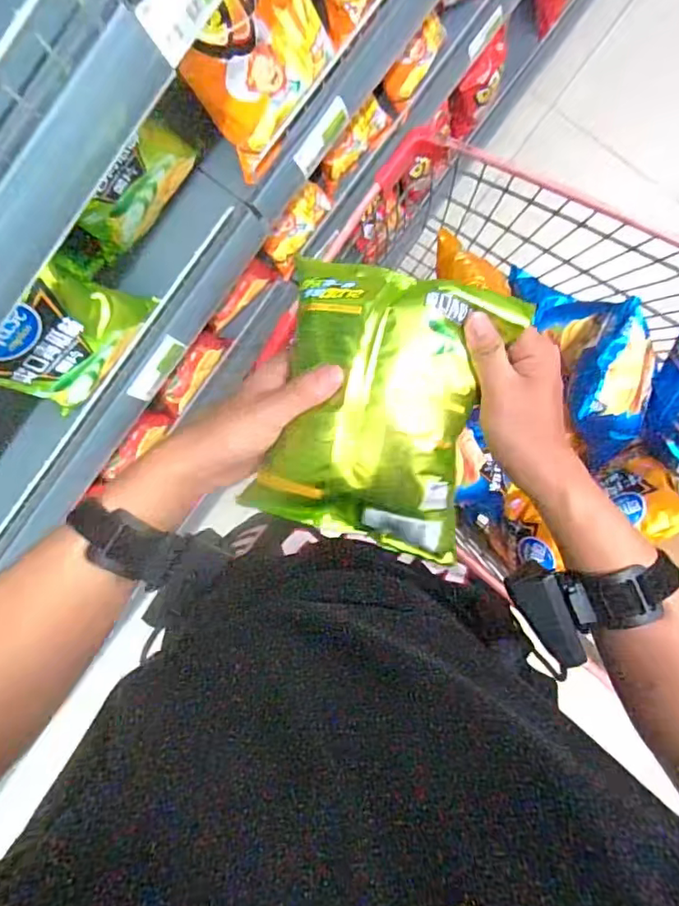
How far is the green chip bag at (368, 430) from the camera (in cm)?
36.8
